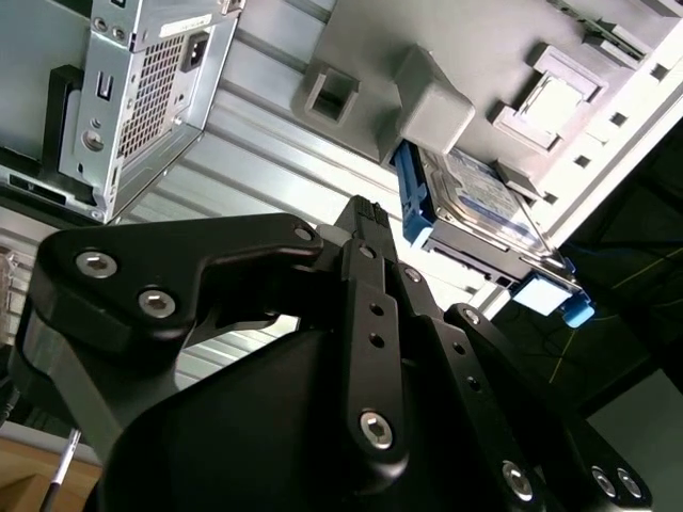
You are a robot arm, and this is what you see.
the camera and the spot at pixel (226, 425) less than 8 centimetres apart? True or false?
True.
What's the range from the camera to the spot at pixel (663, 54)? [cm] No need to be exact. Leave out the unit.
31
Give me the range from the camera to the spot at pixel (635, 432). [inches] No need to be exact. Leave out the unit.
63
